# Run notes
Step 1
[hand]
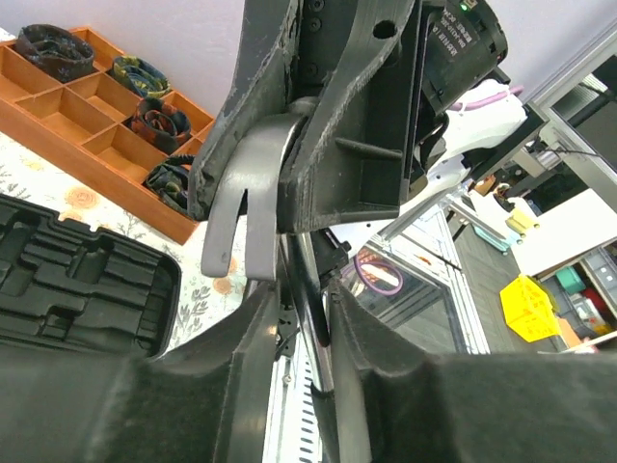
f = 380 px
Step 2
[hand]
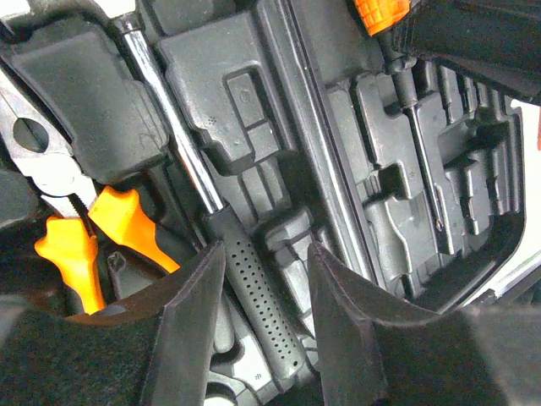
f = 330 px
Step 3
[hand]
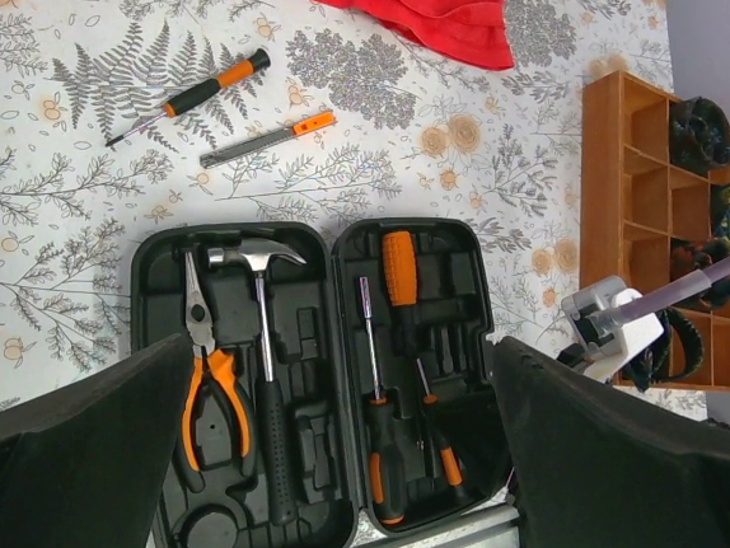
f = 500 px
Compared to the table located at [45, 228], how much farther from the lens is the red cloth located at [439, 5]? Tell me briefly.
Looks like 0.5 feet.
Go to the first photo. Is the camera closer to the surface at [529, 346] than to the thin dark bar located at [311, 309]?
No
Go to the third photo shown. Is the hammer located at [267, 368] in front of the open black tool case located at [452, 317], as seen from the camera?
Yes
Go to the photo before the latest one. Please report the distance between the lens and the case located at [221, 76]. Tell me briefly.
It's about 0.4 feet away.
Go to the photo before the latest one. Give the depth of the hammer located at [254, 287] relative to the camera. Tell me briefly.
The hammer located at [254, 287] sits about 0.5 feet away.
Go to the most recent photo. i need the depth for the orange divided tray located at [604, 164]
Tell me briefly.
1.8 feet, roughly.
